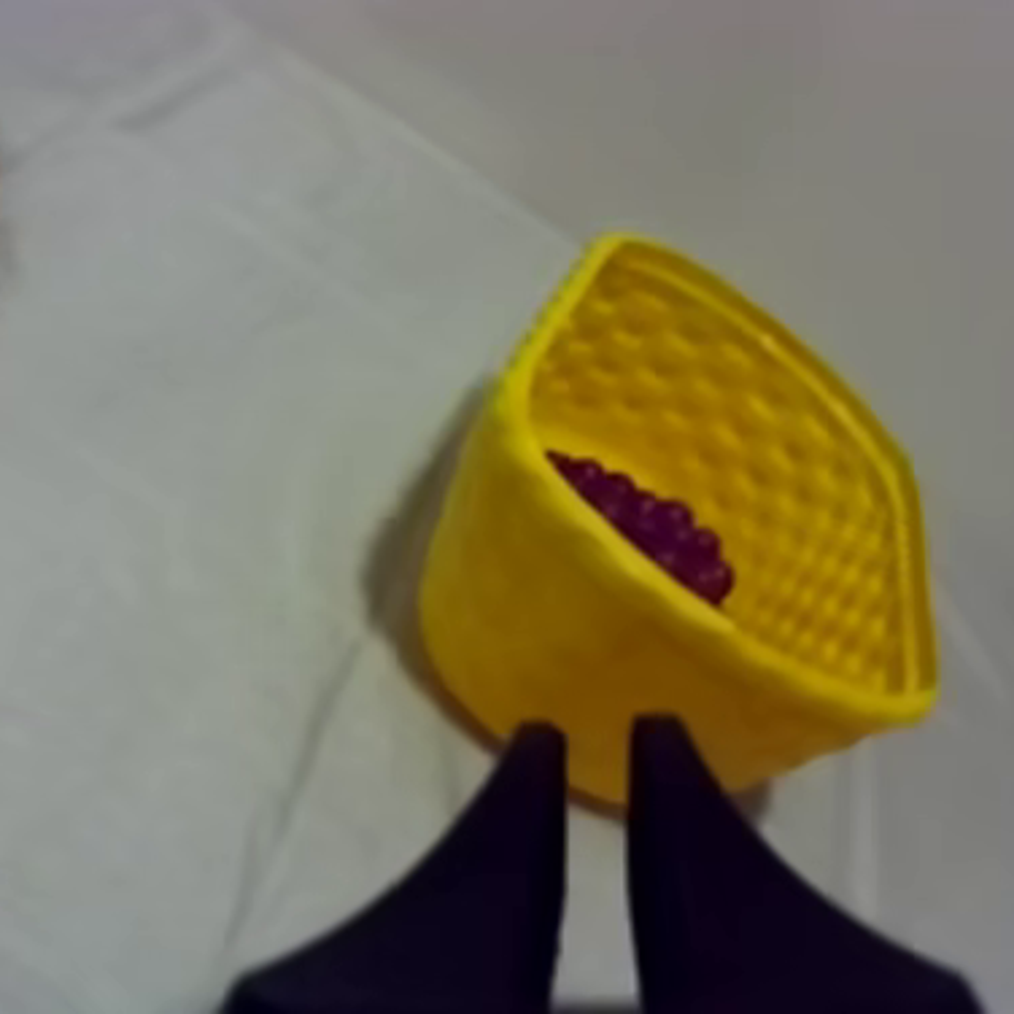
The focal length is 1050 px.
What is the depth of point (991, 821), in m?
0.507
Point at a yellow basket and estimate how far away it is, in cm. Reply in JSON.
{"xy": [659, 381], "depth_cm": 48.3}
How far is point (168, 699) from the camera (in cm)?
28.6
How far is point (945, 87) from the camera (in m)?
0.584
